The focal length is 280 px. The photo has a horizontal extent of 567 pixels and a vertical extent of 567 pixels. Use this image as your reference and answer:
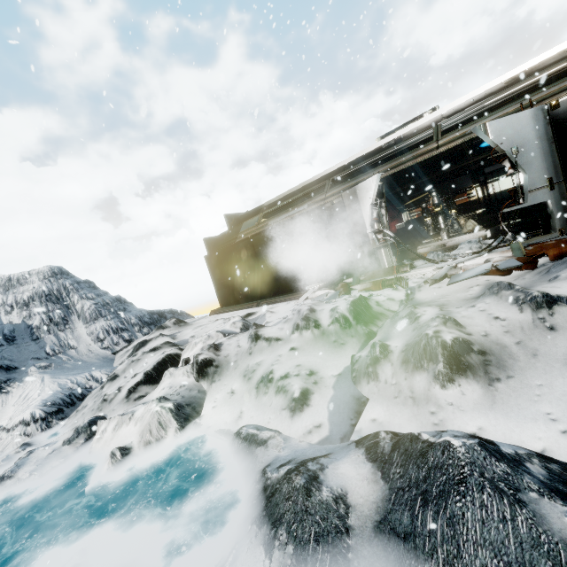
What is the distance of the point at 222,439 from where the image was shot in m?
4.51

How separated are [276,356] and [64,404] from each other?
686cm

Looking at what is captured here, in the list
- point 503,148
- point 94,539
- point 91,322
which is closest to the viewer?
point 94,539

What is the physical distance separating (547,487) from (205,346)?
6561 mm

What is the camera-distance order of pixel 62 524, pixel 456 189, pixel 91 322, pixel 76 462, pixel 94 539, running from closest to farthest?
pixel 94 539, pixel 62 524, pixel 76 462, pixel 91 322, pixel 456 189

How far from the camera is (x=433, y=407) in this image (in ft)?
11.1

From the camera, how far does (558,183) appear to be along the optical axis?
232 inches

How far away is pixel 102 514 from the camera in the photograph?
4.00 m

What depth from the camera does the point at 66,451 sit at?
5.67m

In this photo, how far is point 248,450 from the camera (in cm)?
393

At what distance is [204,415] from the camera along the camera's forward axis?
17.5 feet

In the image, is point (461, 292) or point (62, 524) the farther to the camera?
point (461, 292)

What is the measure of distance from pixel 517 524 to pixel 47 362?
1365 cm

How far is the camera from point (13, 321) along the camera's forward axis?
482 inches

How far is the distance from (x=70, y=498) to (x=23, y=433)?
4.04 metres

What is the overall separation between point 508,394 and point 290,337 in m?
3.68

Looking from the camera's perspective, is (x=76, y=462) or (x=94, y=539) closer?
(x=94, y=539)

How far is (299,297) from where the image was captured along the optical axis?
33.1 feet

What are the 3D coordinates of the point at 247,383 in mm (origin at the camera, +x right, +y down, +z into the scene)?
(-686, 1906, 5422)

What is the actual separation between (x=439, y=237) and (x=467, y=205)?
1908 millimetres

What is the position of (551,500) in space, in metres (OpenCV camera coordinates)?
(1.81, 1.46, 1.92)

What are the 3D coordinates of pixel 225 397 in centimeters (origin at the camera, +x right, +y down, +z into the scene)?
(-111, 219, 545)

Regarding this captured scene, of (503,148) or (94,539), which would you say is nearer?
(94,539)
